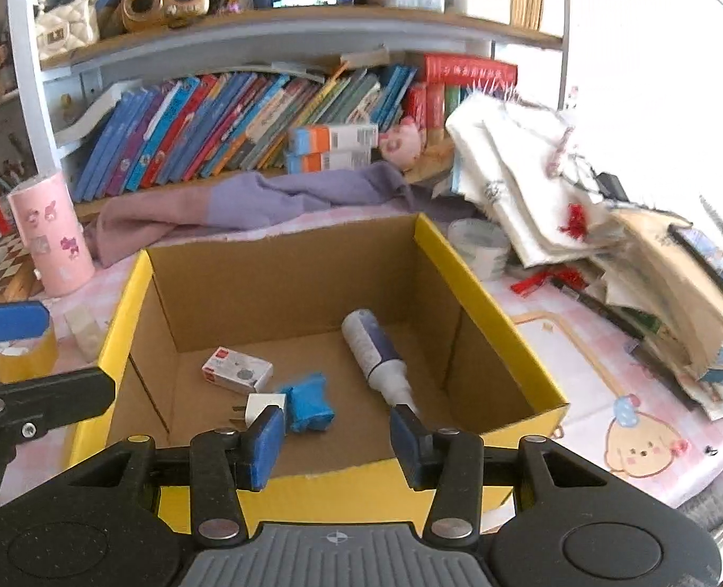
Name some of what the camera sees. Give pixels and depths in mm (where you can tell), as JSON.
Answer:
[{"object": "white plug", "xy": [260, 407]}, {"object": "pink cup", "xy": [51, 232], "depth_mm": 388}, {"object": "white-and-blue bottle", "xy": [374, 349], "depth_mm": 318}, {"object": "yellow tape roll", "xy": [25, 351], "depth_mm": 283}, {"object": "white tape roll", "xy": [478, 237]}, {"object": "purple cloth", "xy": [263, 200], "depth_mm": 566}]

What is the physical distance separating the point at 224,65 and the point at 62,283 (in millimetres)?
534

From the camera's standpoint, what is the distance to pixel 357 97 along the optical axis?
0.650 meters

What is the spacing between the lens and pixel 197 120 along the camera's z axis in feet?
1.961

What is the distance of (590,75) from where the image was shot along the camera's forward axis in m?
0.913

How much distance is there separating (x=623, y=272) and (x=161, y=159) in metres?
0.739

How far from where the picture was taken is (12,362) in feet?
0.884

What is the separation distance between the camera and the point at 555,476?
7.4 cm

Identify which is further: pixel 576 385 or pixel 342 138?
pixel 342 138

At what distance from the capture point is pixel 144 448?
0.253 ft

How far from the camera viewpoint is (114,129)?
0.559 m

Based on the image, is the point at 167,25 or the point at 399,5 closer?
the point at 167,25

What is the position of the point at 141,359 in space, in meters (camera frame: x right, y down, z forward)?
(-0.154, 0.045, 0.246)

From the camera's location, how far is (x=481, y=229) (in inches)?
19.66

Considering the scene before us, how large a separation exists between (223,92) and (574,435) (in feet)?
2.260

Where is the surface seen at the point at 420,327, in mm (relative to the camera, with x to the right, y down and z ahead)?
(54, 31, 358)

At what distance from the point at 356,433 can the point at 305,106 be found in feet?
1.839

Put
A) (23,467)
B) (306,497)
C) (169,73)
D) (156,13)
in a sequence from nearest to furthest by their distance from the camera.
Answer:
(306,497) → (23,467) → (156,13) → (169,73)
